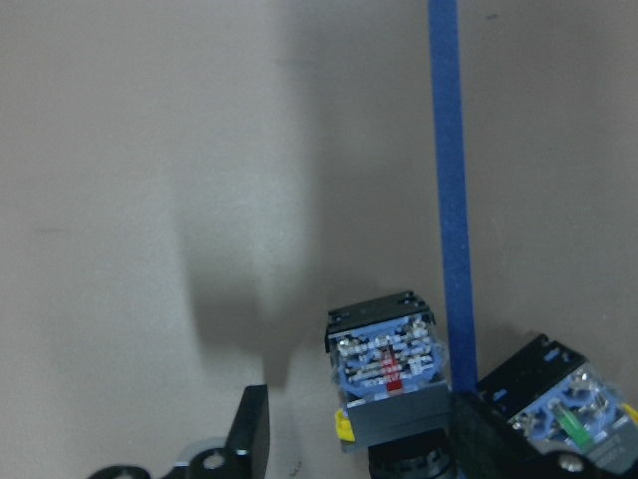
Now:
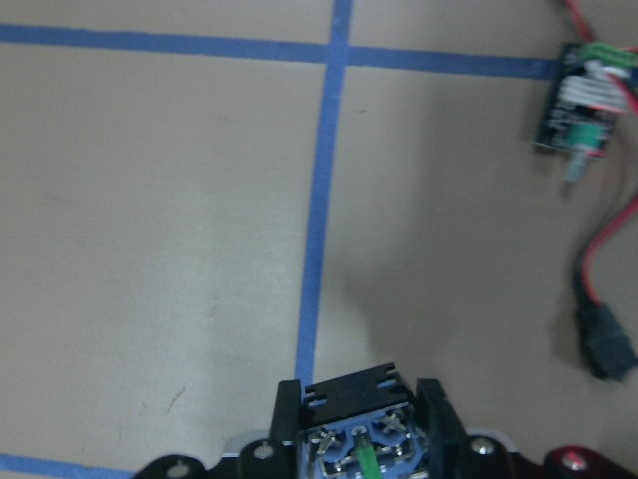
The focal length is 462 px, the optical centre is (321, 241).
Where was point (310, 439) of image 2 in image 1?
moved
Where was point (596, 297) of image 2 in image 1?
out of view
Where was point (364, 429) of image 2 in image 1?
moved
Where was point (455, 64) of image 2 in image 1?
out of view
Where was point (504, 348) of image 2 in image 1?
out of view
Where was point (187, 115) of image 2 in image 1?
[231, 68]
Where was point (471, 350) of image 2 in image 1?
out of view
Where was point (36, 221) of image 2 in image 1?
[31, 267]
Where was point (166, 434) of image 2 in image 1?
out of view
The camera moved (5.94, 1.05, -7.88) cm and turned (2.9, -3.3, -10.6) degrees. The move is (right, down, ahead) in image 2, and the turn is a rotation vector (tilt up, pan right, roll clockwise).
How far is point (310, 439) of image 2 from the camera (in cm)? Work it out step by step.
Match in image 1: it moved, so can't triangulate
Depth ≈ 13.9 cm
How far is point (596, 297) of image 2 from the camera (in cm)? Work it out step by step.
Match in image 1: out of view, so can't triangulate
Depth ≈ 23.3 cm
